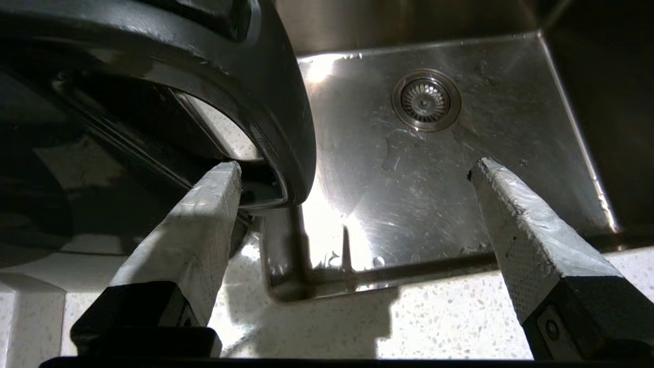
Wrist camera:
Distance to the point at column 324, row 48 exceeds distance to the point at column 637, row 258 by how much? Round it. Reply in plain English.

The camera's distance to the point at column 324, row 48 is greater than its distance to the point at column 637, row 258 by 28 cm.

am i right that the point at column 325, row 318 is further from camera than the point at column 443, row 27

no

Could you work out the distance between the point at column 637, row 258 and the point at column 436, row 328? Round it. Reply in plain English.

The real-world distance between the point at column 637, row 258 and the point at column 436, row 328 is approximately 18 cm.

what is distance of the point at column 436, row 328 to the camera
Round it. Reply in plain English.

The distance from the camera to the point at column 436, row 328 is 25 cm.

Which would the camera see as farther away: the point at column 634, row 144 or the point at column 467, row 351? Reply in plain English.

Of the two, the point at column 634, row 144 and the point at column 467, row 351, the farther is the point at column 634, row 144.

Now find how far the point at column 443, row 27 is from the point at column 634, row 144. Round it. Reply in plain English.

The segment joining the point at column 634, row 144 and the point at column 443, row 27 has a length of 32 cm.

